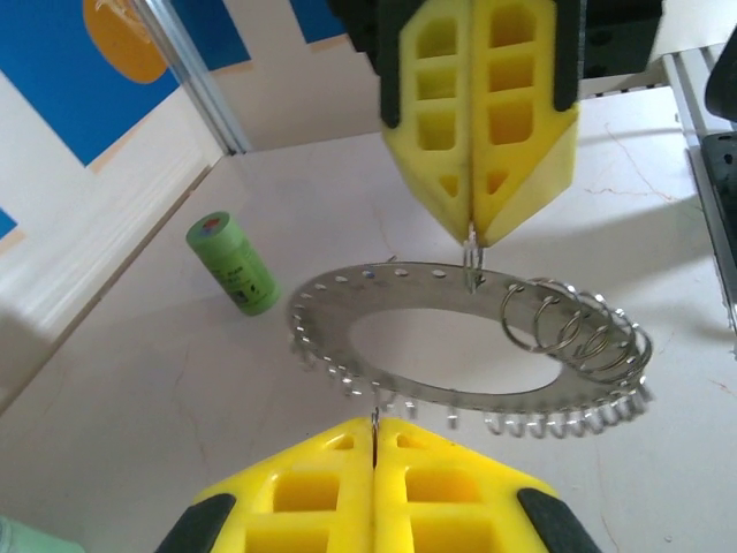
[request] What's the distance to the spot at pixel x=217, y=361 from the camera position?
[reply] 461 millimeters.
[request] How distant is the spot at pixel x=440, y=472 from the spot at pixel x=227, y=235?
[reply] 394 millimeters.
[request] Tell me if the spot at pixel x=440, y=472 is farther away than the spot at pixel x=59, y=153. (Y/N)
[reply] N.
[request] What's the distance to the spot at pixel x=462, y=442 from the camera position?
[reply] 319 millimeters.
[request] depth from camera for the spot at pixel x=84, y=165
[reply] 651 millimeters.
